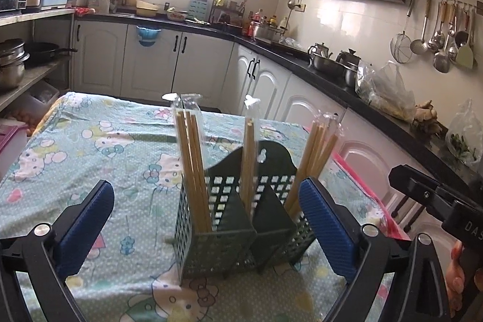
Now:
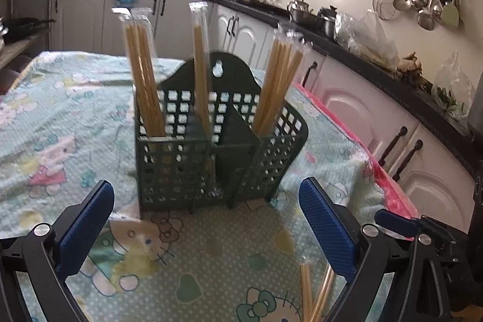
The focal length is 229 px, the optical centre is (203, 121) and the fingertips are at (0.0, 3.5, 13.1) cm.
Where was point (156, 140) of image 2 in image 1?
[207, 234]
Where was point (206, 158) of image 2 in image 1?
[248, 242]
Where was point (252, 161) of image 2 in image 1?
[287, 240]
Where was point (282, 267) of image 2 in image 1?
out of view
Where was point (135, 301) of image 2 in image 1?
out of view
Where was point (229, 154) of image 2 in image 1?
[268, 237]
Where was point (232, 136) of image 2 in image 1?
[267, 212]
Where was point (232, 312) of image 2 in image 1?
out of view
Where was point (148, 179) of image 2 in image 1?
[193, 258]
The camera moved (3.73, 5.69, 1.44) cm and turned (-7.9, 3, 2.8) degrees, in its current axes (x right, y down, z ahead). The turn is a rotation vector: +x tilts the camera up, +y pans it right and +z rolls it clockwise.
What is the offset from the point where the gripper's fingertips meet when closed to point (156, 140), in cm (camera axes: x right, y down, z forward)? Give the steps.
Same point in image 1: (207, 234)
Lens distortion: too large to triangulate
Depth ≈ 17.9 cm
Right of the camera = (x - centre x) · depth / focal length = (156 - 203) · 17.9 / 229 = -3.7 cm
Down from the camera = (y - centre y) · depth / focal length = (140 - 121) · 17.9 / 229 = 1.5 cm
From the fingertips = (right, down, depth) - fingertips = (-3.7, 1.5, 17.9) - (0.0, 3.5, 13.1) = (-3.7, -2.0, 4.8) cm
Between the fingers? no
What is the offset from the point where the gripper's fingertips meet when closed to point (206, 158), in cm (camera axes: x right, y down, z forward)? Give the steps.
Same point in image 1: (248, 242)
Lens distortion: too large to triangulate
Depth ≈ 20.5 cm
Right of the camera = (x - centre x) · depth / focal length = (206 - 203) · 20.5 / 229 = 0.3 cm
Down from the camera = (y - centre y) · depth / focal length = (158 - 121) · 20.5 / 229 = 3.3 cm
From the fingertips = (right, down, depth) - fingertips = (0.3, 3.3, 20.5) - (0.0, 3.5, 13.1) = (0.3, -0.2, 7.4) cm
Between the fingers? no
